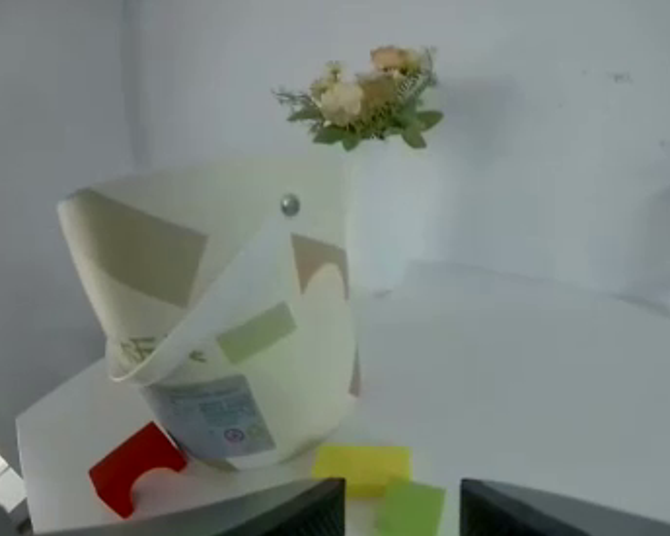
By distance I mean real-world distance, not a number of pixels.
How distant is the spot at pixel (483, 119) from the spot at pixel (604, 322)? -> about 0.328m
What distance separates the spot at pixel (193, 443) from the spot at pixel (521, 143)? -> about 0.498m
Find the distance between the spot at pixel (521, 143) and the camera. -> about 0.363m
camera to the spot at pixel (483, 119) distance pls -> about 0.388m
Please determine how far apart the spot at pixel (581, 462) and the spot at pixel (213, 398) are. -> about 0.231m
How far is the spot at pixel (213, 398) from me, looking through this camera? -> about 0.147m
